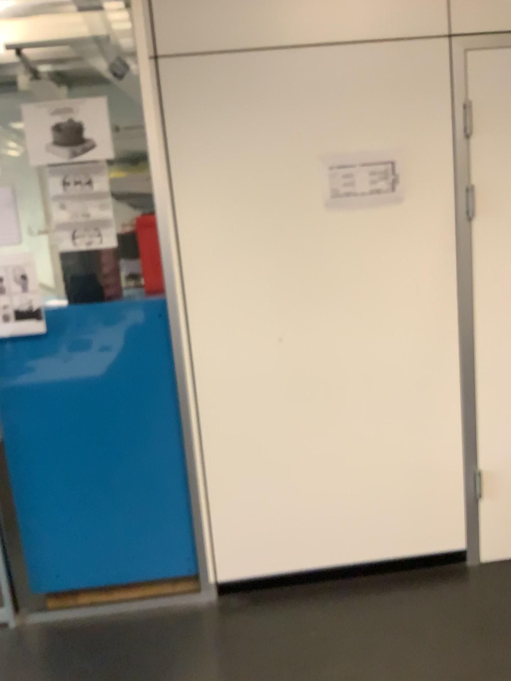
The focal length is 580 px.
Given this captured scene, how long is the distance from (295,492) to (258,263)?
0.93m

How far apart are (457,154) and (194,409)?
1.39m

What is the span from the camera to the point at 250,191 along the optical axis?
213cm

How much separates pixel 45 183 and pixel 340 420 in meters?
1.43

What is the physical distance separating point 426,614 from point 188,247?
1629 millimetres

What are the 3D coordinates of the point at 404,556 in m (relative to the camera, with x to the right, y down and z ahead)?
(0.62, 0.92, 2.44)

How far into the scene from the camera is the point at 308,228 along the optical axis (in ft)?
7.13

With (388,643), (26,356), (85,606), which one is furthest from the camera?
(85,606)

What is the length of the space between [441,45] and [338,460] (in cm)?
161

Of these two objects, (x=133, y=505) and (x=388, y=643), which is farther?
(x=133, y=505)

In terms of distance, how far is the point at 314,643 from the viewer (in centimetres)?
205

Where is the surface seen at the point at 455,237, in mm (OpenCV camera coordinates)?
(760, -390, 2213)

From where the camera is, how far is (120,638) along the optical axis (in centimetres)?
219

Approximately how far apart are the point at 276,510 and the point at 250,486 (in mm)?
153

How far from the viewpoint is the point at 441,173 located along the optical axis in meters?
2.17

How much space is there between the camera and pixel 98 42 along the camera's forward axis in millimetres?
4016

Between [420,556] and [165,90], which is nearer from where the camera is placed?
[165,90]

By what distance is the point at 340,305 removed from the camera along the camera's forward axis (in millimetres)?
2232

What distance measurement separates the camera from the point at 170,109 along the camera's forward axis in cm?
206

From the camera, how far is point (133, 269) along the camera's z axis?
2889mm

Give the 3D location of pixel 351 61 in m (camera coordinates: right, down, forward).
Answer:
(0.34, -1.00, 2.08)

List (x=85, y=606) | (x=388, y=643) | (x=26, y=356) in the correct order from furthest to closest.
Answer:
(x=85, y=606)
(x=26, y=356)
(x=388, y=643)

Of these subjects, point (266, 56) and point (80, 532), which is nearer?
point (266, 56)
